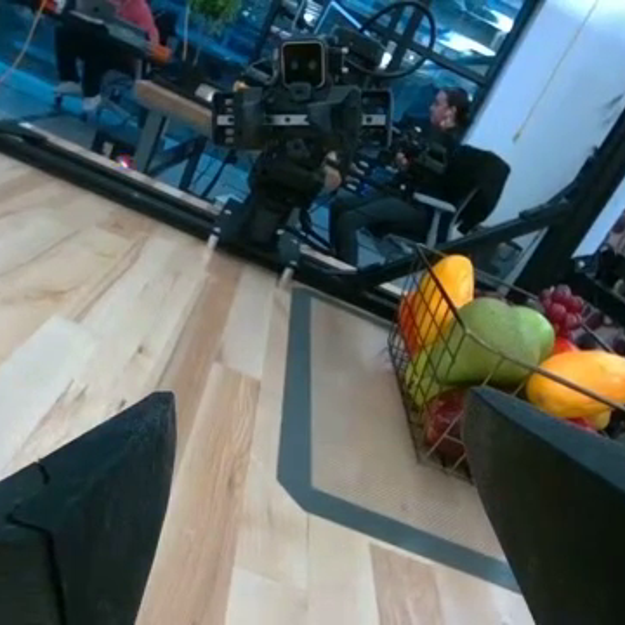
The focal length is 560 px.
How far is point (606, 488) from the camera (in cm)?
6.7
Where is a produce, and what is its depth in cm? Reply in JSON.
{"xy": [511, 327], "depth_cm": 52.5}
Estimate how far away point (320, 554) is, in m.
0.333
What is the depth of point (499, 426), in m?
0.091
